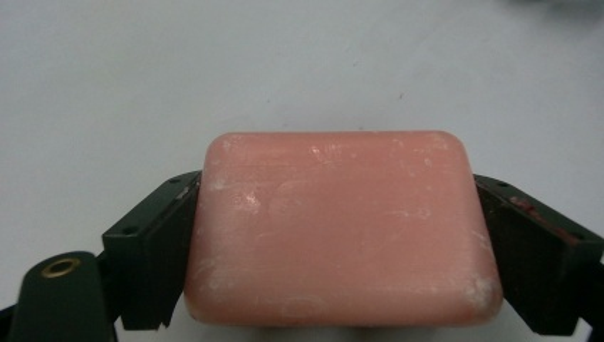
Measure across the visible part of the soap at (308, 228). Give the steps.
Real size ~ 7.0 cm
Endpoints: (194, 228), (485, 228)
Size in pixels = 485 - 194 = 291 px
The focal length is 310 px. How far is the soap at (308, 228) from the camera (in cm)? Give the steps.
Distance = focal length * real size / size in pixels = 310 * 7.0 / 291 = 7.5 cm
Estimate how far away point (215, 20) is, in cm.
16.6
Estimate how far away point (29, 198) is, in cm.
12.3
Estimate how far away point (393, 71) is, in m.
0.144
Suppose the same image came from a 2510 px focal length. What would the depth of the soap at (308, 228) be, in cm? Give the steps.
Distance = focal length * real size / size in pixels = 2510 * 7.0 / 291 = 60.4 cm
